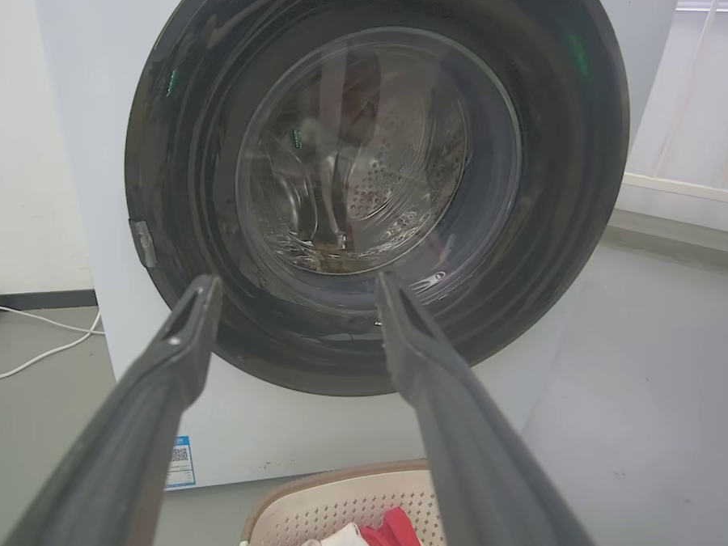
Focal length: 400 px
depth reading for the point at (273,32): 31.8 cm.
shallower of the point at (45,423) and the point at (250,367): The point at (250,367).
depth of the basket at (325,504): 49.9 cm.
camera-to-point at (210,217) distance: 38.1 cm.
